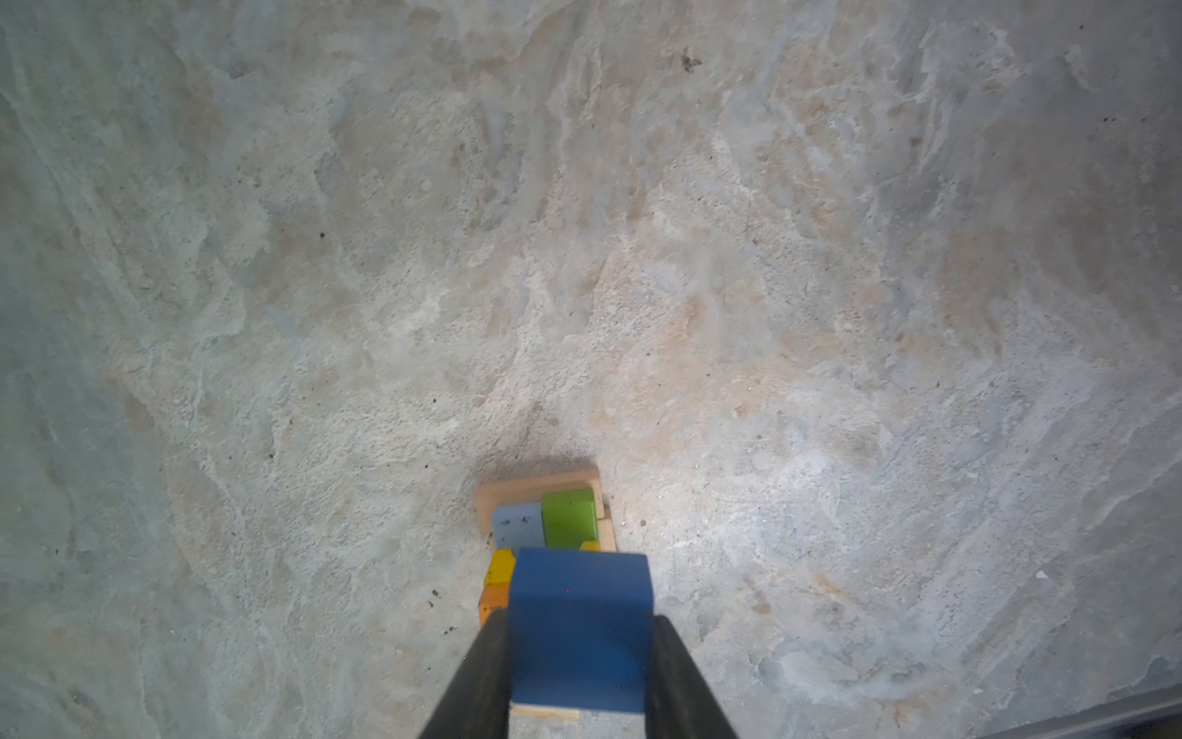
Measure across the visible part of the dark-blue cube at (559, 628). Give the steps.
True size ≈ 3.0 cm
Endpoints: (509, 625), (651, 634)
Size in the image = √((651 − 509)² + (634 − 625)²) = 142 px
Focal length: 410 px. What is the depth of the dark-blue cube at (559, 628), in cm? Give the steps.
Distance = focal length × true size / size in the image = 410 × 3.0 / 142 = 8.7 cm
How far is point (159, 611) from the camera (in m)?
0.283
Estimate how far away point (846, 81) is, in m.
0.210
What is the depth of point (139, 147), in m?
0.228
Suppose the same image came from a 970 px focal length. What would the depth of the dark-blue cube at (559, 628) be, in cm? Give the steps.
Distance = focal length × true size / size in the image = 970 × 3.0 / 142 = 20.5 cm
